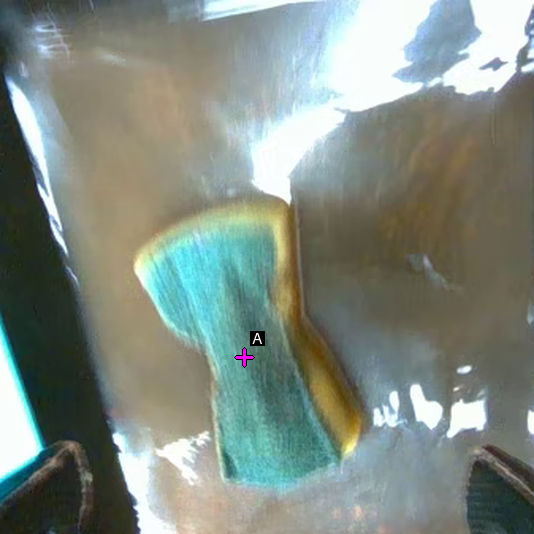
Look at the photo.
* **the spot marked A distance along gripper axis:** 75 mm
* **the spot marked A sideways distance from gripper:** 10 mm left
